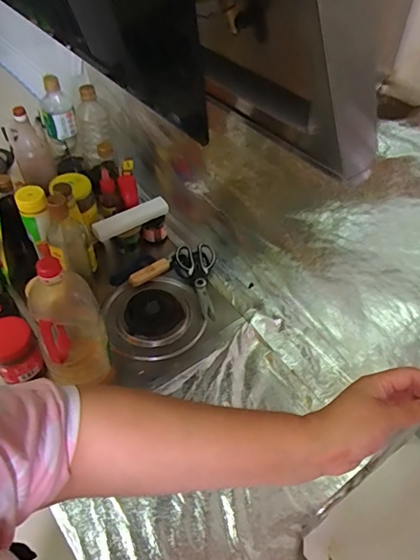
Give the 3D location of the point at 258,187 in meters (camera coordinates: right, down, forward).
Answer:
(0.086, -0.164, 0.799)

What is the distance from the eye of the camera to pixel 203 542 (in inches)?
25.27

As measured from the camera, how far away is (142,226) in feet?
3.245

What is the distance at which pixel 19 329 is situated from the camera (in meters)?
0.754

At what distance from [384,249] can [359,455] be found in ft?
1.131

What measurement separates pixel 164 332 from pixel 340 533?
1.480 ft

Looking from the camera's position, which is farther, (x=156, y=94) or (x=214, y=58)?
(x=156, y=94)

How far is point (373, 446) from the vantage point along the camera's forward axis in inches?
14.57

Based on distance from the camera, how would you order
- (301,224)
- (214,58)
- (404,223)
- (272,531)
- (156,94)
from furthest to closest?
(156,94) → (301,224) → (272,531) → (404,223) → (214,58)

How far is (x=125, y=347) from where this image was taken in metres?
0.864

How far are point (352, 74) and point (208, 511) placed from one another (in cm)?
61.2

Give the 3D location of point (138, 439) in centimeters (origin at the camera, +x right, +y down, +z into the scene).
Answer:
(-5.9, 13.2, 36.3)

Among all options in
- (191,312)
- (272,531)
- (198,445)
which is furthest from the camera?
(191,312)

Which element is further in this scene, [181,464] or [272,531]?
[272,531]

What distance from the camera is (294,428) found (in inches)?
14.79

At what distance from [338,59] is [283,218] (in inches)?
16.82

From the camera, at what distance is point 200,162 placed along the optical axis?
911 millimetres

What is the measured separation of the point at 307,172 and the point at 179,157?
0.362 metres

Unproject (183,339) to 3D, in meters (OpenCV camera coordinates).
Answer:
(-0.051, 0.116, 0.862)

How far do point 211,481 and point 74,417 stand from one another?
128mm

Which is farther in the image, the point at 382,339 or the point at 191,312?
the point at 191,312

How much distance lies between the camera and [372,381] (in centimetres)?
40.8

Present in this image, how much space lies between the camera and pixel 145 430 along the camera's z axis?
0.365 m
